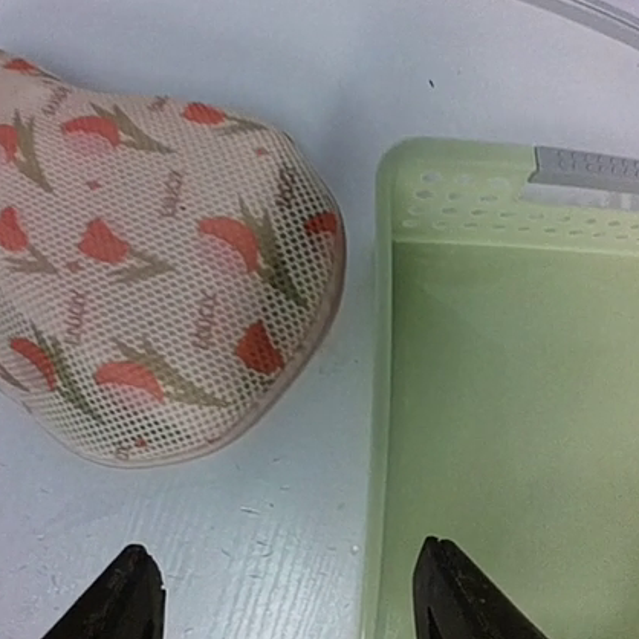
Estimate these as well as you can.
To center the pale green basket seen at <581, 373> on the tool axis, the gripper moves 15.6 cm to the right and 5.3 cm down.
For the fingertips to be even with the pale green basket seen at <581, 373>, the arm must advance 14.5 cm.
